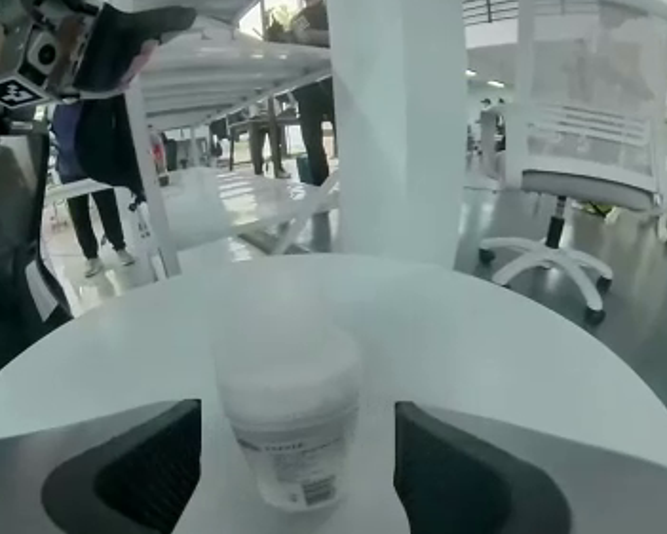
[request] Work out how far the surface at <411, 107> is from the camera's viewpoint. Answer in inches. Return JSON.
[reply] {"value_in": 20.3}
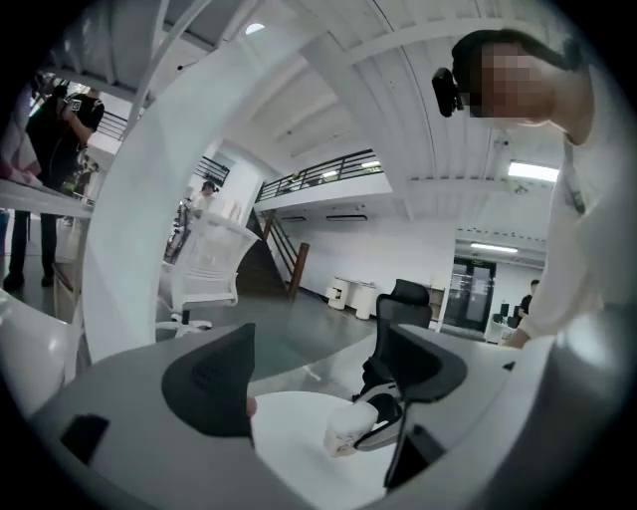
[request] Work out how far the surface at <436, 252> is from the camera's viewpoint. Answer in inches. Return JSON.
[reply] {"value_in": 112.0}
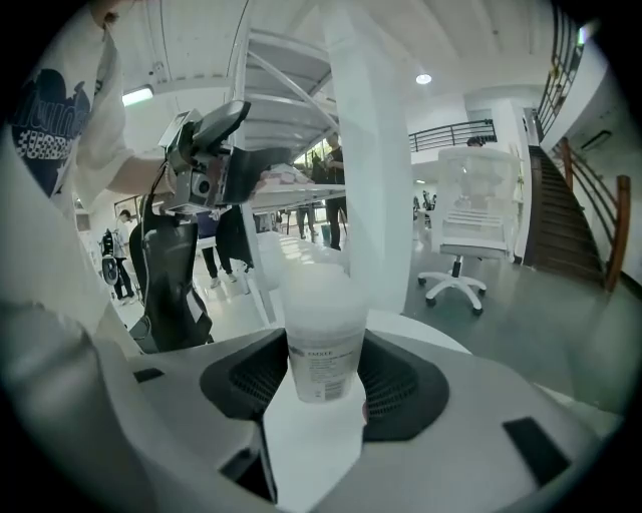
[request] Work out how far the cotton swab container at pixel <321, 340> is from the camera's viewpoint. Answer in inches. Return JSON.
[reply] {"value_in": 3.0}
